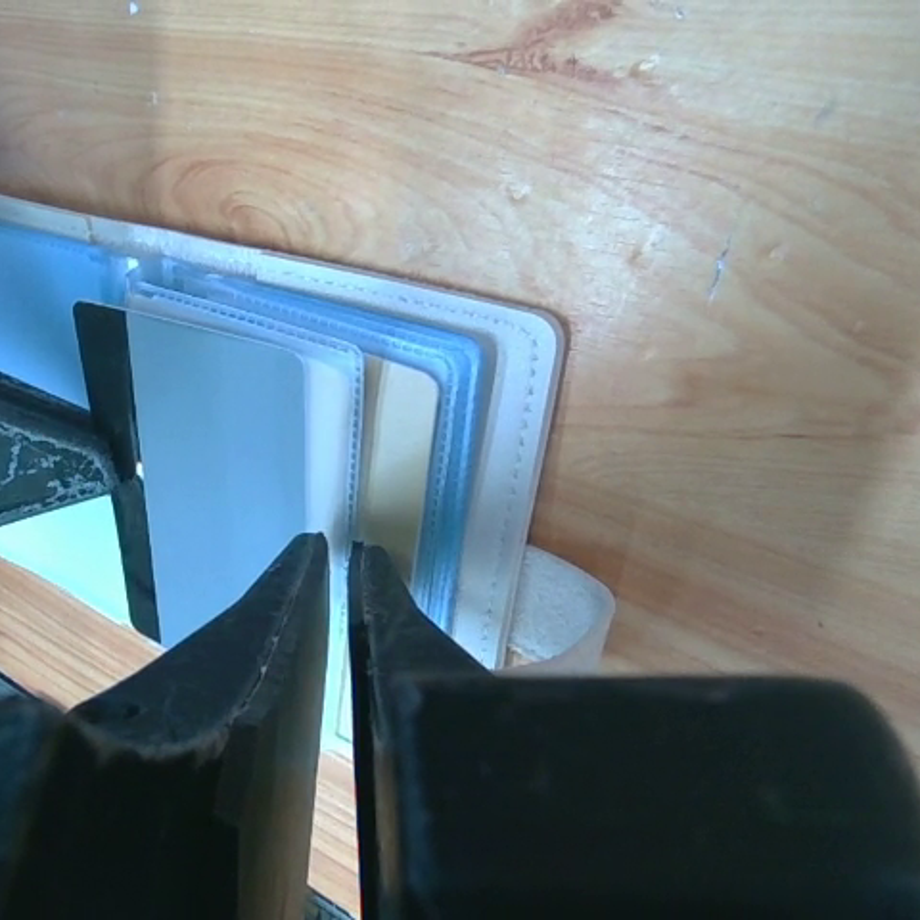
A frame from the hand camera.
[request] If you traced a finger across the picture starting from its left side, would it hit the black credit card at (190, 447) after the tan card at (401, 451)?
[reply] no
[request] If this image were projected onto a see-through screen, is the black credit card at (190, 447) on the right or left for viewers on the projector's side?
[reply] left
